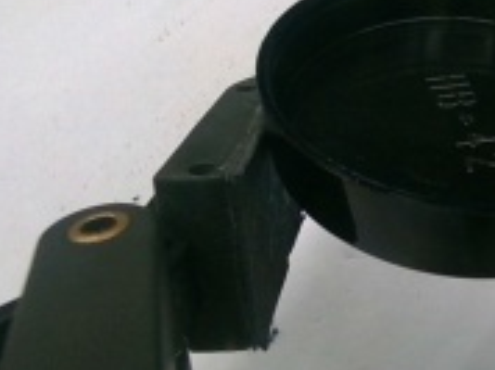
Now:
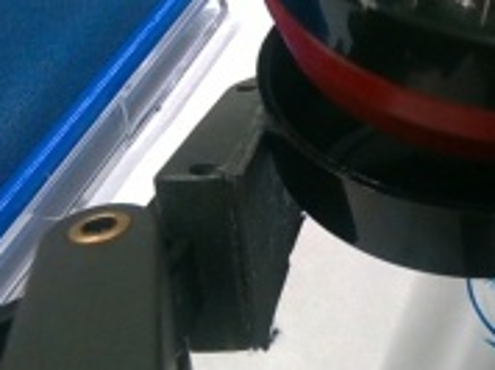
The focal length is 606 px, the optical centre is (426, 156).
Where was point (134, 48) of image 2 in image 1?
out of view
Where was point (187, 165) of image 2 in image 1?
on the gripper
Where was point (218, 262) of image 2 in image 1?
on the gripper
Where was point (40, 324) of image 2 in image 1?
on the gripper
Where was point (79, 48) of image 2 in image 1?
out of view
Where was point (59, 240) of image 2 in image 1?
on the gripper
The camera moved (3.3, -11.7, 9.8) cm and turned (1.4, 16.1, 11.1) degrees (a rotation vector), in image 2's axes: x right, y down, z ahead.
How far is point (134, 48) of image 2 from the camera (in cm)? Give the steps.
In image 1: out of view, so can't triangulate
Estimated depth ≈ 16.1 cm
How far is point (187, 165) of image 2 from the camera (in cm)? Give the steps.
In image 1: it moves with the camera, so can't triangulate
Estimated depth ≈ 7.5 cm
